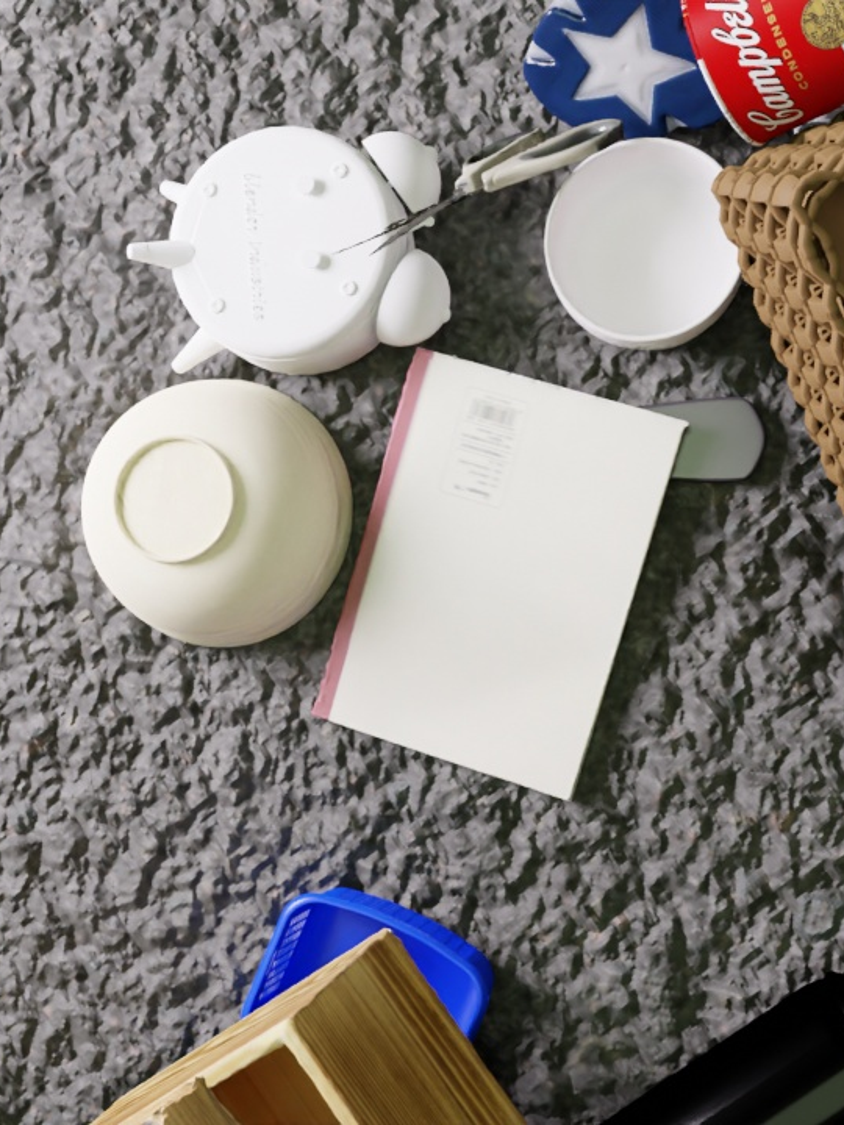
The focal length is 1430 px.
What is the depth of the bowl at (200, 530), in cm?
76.7
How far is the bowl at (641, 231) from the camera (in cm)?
74.5
